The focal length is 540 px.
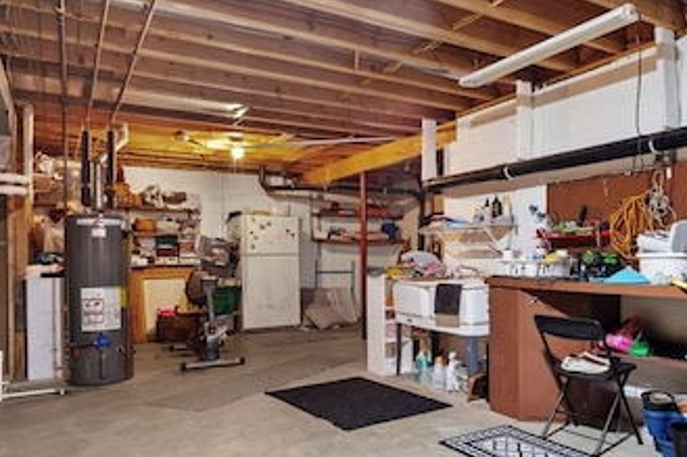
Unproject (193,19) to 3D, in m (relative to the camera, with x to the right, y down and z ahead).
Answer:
(-0.96, -1.36, 3.85)

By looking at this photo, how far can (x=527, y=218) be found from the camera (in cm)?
468

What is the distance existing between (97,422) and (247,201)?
17.3 feet

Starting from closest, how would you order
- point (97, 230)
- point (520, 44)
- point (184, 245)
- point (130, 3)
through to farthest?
1. point (130, 3)
2. point (520, 44)
3. point (97, 230)
4. point (184, 245)

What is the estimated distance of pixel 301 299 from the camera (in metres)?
9.02

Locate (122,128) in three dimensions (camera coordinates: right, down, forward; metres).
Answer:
(-2.33, -1.04, 6.25)

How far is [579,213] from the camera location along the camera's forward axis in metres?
4.10

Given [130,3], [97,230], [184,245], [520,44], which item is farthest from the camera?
[184,245]

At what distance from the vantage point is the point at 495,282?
3.87m

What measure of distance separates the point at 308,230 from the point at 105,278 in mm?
4290

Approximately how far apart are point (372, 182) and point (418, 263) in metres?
4.37

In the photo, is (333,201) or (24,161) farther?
(333,201)

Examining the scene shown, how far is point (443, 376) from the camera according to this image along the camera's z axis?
464 cm

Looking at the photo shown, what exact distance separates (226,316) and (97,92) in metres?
3.88

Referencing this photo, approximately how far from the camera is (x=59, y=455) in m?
3.31

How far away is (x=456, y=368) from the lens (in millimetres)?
4591

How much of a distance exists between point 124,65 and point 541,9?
330 cm

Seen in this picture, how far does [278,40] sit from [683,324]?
3.50 m

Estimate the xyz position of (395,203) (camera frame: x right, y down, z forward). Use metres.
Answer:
(0.97, -0.40, 9.54)

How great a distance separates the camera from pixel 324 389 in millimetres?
4693

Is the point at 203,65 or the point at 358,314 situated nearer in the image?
the point at 203,65

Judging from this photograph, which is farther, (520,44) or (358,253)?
(358,253)

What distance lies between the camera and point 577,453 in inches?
115
